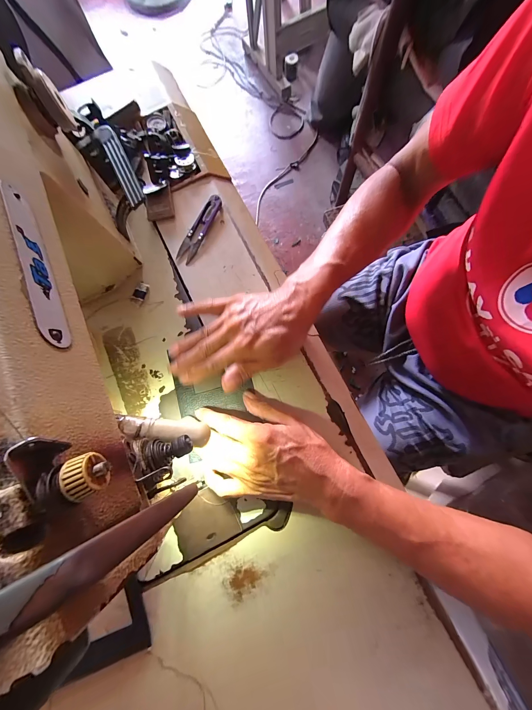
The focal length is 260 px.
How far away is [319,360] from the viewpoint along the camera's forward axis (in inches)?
12.93

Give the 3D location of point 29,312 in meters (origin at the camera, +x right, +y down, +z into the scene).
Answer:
(-0.112, -0.020, 0.124)

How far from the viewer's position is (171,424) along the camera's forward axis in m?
0.19

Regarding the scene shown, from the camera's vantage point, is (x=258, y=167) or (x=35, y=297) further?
(x=258, y=167)

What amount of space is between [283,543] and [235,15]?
2.46 meters

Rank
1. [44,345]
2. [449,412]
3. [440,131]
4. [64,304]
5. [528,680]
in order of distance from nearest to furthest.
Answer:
[44,345], [64,304], [440,131], [449,412], [528,680]

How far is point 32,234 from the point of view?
15.2cm

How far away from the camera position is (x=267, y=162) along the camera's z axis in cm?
133.8

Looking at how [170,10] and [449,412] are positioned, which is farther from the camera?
[170,10]

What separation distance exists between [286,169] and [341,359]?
963 millimetres

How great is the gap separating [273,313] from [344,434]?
0.15m

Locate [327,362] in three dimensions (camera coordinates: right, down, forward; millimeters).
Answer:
(78, 9, 331)

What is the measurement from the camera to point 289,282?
28.6 cm

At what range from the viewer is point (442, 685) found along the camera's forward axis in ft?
0.78

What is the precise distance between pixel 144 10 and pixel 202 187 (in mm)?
2144

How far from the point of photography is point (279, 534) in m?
0.27

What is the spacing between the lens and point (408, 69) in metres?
0.63

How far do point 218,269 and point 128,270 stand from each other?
0.378ft

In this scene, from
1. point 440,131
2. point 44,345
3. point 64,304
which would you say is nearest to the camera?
point 44,345

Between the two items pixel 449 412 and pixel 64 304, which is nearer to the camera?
pixel 64 304

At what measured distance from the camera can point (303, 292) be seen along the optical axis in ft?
0.90

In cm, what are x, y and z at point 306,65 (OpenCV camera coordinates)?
(21.2, -150.2, 135.6)

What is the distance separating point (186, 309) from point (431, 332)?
0.33m
